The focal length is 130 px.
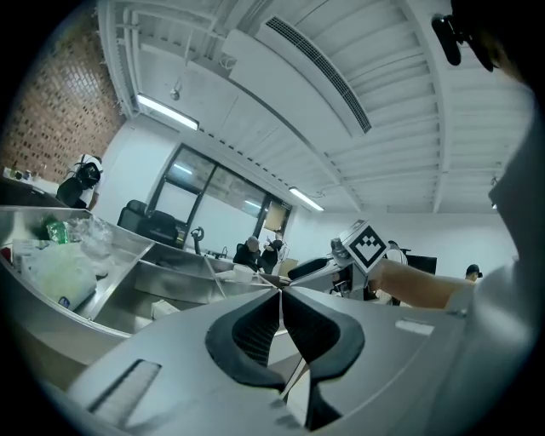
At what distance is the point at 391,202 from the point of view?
2356 mm

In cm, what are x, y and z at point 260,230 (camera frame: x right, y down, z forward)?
(-34.4, 30.2, 328.0)

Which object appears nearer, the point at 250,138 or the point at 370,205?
the point at 250,138

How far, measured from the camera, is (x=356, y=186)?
7.979 feet

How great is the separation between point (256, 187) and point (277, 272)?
90.69 inches

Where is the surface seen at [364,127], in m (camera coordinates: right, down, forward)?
(0.909, -0.920, 0.969)

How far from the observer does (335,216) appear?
3.549 metres

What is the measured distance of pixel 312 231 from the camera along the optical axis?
397.5cm

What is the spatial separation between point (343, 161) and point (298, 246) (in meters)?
2.586

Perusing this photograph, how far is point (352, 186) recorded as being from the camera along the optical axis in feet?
8.019

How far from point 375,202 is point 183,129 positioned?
4533mm

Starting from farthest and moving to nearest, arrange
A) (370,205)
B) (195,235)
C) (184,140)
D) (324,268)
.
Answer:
1. (370,205)
2. (184,140)
3. (195,235)
4. (324,268)

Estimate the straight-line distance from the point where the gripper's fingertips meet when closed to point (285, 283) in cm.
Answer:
68.4

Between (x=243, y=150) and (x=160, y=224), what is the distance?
209.2 centimetres

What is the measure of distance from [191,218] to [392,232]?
4449 millimetres

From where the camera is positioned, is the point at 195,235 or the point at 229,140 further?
the point at 229,140

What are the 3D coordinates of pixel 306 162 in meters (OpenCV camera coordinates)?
(0.618, -1.072, 2.280)

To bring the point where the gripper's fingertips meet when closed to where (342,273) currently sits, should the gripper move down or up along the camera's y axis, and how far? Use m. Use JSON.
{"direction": "down", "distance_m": 0.044}

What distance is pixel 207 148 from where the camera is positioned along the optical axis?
2.366 metres

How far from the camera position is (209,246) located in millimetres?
2635

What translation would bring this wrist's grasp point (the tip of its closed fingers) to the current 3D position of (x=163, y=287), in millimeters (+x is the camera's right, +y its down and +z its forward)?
(-263, 107, 114)

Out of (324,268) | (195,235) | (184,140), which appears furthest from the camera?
(184,140)

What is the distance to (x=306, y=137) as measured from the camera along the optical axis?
1.376m

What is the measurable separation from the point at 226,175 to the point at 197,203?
92.6 cm

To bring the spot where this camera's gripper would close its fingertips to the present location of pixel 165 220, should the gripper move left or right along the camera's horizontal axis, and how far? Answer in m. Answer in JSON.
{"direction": "left", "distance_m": 1.250}

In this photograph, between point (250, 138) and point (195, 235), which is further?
point (250, 138)

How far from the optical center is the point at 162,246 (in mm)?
374
